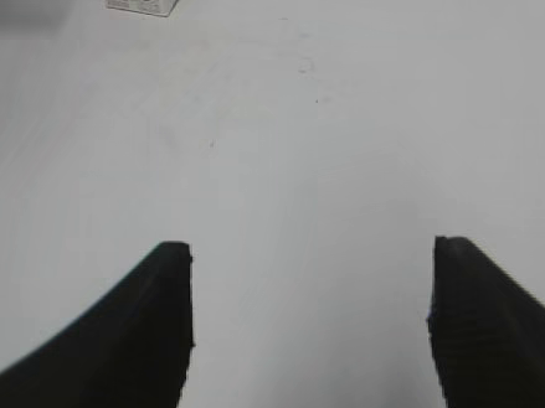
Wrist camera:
Prompt: Camera-to-spot at pixel (91,401) range?
Response: Approximately 7.3cm.

Prompt: So how far is the spot at pixel (454,304) from the spot at pixel (185,332)?
Response: Approximately 4.9cm.

Prompt: Quick one: depth of the spot at pixel (381,208)?
Response: Approximately 40.4cm.

Prompt: which one is more distant the spot at pixel (385,301) or the spot at pixel (454,304)
Response: The spot at pixel (385,301).

Prompt: Can you tell how far the spot at pixel (381,283) is from the camera?
Response: Approximately 37.6cm.

Prompt: Taking depth into account, what's the distance between the spot at pixel (381,283) and the spot at pixel (381,208)?
Response: Approximately 5.4cm.

Prompt: What is the depth value of the spot at pixel (174,279)?
Response: Approximately 10.6cm.

